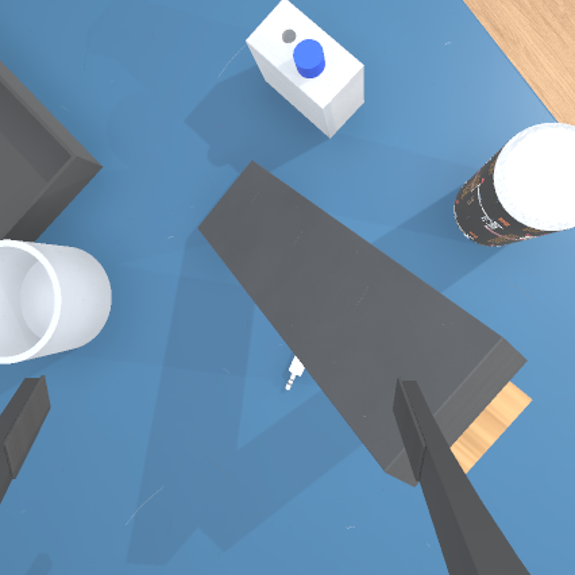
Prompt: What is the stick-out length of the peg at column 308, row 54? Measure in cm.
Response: 1.6

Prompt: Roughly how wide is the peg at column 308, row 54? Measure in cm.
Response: 1.9

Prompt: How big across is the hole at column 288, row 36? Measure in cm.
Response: 0.9

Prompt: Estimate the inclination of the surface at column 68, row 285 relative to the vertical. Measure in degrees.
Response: 0

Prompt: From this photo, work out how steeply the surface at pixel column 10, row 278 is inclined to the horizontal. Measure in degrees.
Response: 90

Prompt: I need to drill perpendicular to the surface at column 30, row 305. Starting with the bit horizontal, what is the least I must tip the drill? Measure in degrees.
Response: 90

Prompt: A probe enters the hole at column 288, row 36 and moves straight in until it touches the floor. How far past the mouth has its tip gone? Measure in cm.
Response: 1.7

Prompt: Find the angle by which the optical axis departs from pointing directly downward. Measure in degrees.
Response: 8

